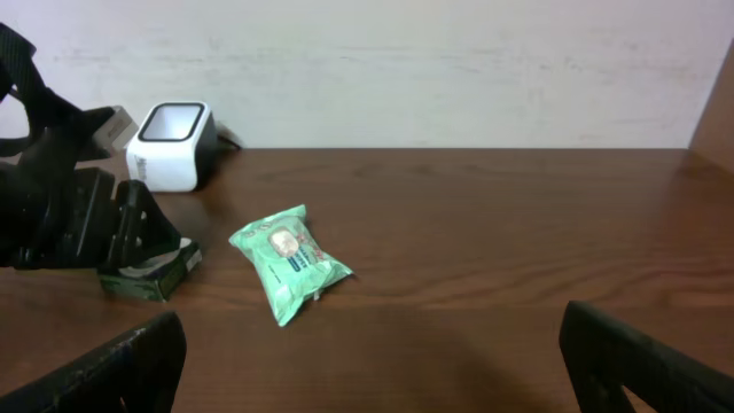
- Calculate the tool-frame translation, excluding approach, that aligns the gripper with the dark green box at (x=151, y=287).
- left by 18.1 centimeters; down by 12.2 centimeters
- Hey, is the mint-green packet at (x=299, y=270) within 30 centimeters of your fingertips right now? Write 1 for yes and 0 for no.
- 1
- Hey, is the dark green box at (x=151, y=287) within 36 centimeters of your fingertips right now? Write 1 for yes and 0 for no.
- 1
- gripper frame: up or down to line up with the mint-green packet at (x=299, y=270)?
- down
